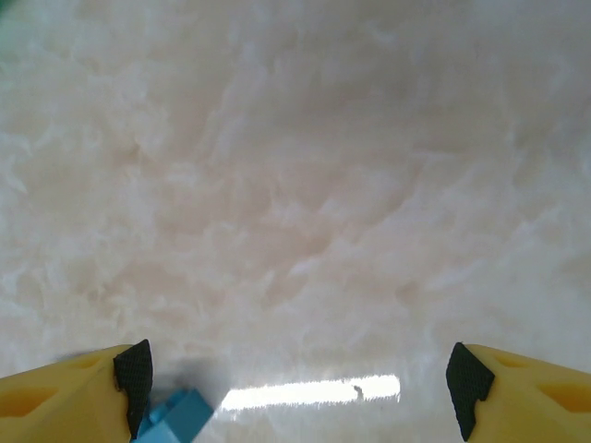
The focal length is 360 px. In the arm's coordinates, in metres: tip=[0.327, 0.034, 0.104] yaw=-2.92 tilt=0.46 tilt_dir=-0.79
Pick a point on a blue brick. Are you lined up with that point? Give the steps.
Blue brick: at (175, 420)
Spot straight below the gripper: (344, 282)
Error right in the image ≈ -0.084 m
Error up in the image ≈ -0.071 m
Image right, in the arm's axes = (cos(yaw), sin(yaw)) = (cos(-2.92), sin(-2.92)) = (-0.976, -0.220)
Image up, in the arm's axes = (-sin(yaw), cos(yaw)) = (0.220, -0.976)
Move = error right × image right + error up × image up = -0.084 × (-0.976, -0.220) + (-0.071) × (0.220, -0.976) = (0.066, 0.088) m
Target = tip + move = (0.327, 0.034) + (0.066, 0.088) = (0.393, 0.122) m
Length of the move = √(0.066² + 0.088²) = 0.110 m
Lined up (within 0.02 m)? 0.110 ≥ 0.02, so no
